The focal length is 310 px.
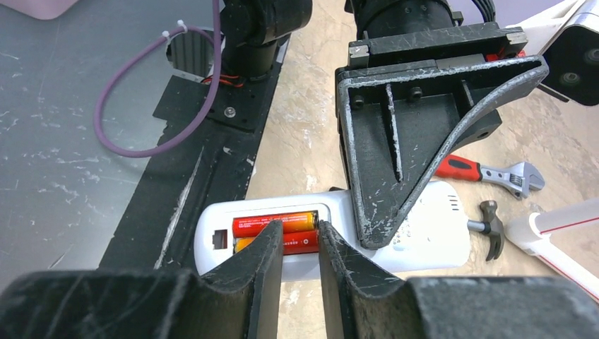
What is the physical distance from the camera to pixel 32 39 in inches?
13.72

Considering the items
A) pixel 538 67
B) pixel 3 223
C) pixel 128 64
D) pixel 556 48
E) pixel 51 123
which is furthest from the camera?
pixel 128 64

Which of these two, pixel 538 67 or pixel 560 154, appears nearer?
pixel 538 67

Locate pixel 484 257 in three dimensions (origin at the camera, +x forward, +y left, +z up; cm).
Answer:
(39.5, -23.3, -10.9)

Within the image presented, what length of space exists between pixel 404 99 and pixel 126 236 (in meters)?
0.28

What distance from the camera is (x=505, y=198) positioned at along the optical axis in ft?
1.48

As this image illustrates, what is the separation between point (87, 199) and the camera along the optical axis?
294 mm

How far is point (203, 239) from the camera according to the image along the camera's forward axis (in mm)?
158

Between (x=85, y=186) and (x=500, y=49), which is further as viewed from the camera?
(x=85, y=186)

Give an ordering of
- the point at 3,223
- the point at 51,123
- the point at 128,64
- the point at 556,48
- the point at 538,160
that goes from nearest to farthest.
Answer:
the point at 556,48 < the point at 3,223 < the point at 51,123 < the point at 128,64 < the point at 538,160

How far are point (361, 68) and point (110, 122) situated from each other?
29.9 centimetres

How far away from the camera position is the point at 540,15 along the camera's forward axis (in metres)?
0.16

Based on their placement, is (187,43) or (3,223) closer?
(3,223)

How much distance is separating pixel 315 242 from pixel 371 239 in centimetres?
2.8

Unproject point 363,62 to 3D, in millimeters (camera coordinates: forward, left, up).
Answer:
(151, -29, 55)

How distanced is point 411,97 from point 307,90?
29.2cm

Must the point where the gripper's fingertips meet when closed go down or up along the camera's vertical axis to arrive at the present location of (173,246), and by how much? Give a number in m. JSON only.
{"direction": "down", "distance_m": 0.045}

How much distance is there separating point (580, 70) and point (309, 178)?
260 mm

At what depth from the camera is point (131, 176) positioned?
1.031ft

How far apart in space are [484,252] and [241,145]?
0.34m

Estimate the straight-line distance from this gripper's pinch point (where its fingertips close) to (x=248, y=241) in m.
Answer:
0.03

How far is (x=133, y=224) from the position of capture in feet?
0.97

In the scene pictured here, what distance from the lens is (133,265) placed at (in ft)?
0.92

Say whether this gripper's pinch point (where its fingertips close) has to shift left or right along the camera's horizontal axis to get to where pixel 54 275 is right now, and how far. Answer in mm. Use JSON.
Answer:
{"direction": "left", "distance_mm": 26}

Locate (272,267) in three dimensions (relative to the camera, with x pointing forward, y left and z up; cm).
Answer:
(8.6, 0.9, -2.6)

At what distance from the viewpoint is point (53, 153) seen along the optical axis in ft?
0.99

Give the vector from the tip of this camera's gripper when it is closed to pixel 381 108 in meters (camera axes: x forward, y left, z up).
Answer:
(0.012, -0.041, 0.060)
